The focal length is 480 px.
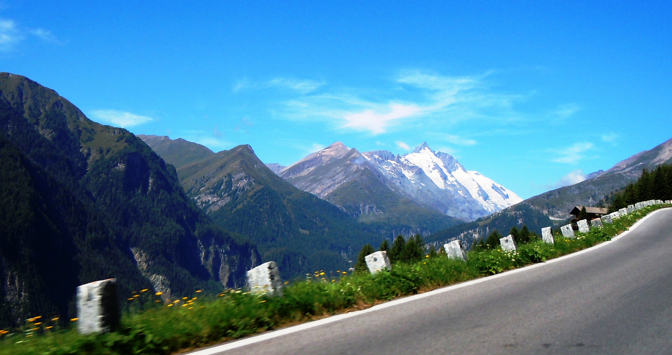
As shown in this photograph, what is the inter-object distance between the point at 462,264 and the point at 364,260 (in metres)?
2.50

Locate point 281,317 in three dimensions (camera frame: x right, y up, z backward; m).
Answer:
(-0.88, -2.23, -7.62)

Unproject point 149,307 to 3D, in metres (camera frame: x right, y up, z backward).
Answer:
(-2.96, -2.07, -7.58)

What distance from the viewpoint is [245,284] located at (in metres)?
8.03

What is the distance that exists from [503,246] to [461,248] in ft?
8.26

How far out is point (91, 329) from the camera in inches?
228

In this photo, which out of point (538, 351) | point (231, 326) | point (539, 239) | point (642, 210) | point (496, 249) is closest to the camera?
point (538, 351)

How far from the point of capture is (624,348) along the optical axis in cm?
556

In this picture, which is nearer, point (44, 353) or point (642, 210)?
point (44, 353)

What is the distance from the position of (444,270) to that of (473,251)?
4.27 m

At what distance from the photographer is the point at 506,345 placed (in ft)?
18.6

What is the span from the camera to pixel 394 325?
22.7 ft

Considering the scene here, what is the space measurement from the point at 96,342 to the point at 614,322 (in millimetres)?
6798

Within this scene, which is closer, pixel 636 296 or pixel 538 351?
pixel 538 351

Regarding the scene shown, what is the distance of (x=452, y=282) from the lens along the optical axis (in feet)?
35.7

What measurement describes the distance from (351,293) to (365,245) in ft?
220

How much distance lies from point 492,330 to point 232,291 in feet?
13.9

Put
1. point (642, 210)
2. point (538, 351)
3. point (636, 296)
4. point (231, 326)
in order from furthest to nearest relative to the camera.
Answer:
point (642, 210) → point (636, 296) → point (231, 326) → point (538, 351)

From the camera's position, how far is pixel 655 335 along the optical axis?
606cm

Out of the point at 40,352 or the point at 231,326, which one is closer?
the point at 40,352

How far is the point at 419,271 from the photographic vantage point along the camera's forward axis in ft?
34.4

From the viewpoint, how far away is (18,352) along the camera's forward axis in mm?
5559

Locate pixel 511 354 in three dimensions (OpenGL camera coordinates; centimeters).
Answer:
(196, -199, -533)
